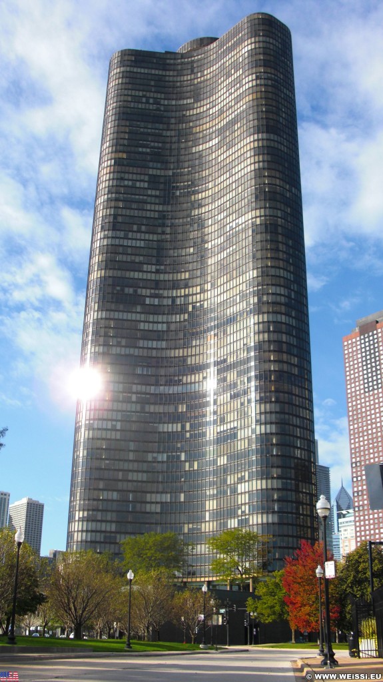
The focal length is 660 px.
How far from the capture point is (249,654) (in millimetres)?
62469

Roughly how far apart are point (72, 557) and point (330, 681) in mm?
63259

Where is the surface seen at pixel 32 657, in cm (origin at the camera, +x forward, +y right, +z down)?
(3419, -829, 1646)

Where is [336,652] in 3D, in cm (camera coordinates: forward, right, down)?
(5253, 1162, 2491)

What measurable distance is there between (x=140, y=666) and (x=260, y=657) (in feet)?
78.7

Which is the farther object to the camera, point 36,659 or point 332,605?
point 332,605

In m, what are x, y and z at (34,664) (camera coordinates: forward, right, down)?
(31.03, -7.40, 15.28)

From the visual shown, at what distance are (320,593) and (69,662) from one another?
2967 centimetres

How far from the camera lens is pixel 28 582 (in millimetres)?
68625

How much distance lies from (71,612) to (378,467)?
57.0 metres

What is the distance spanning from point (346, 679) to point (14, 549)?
164 ft

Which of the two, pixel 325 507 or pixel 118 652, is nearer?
pixel 325 507

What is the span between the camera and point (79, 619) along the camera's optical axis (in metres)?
64.1

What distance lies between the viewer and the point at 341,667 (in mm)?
24844

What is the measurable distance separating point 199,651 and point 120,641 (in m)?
8.80

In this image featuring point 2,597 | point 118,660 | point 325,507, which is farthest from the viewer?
point 2,597

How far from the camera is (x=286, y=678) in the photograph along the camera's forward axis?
26.1m

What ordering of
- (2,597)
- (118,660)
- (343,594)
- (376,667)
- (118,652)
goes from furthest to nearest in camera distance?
(343,594), (2,597), (118,652), (118,660), (376,667)

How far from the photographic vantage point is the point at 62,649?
41.6m

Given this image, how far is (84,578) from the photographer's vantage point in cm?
6450

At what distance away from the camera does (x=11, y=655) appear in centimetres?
3541

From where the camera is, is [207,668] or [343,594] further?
[343,594]

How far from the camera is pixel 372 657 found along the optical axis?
3112cm
